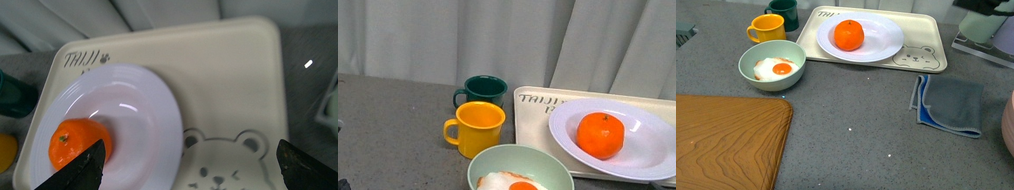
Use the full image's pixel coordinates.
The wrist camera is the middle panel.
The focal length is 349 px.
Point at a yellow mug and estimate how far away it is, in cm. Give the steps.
Pixel: (476, 126)
Edge pixels: (458, 147), (497, 105)
Span in the image = √((497 - 458)² + (147 - 105)²) = 57 px
Physical span ≈ 9.0 cm
Depth = focal length × physical span / span in the image = 349 × 9.0 / 57 = 55.1 cm
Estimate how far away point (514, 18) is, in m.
0.656
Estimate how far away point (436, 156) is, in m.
0.550
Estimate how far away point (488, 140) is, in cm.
52.1
